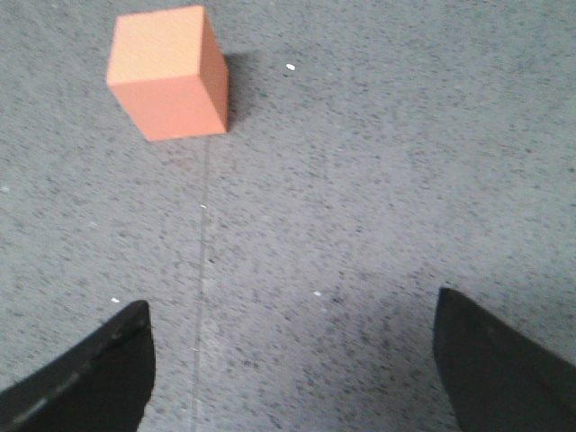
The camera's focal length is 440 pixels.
**Question:** How far away is the orange cube @ (166, 76) from the hand's fingertips in cm? Format: JSON
**Answer:** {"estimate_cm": 20.8}

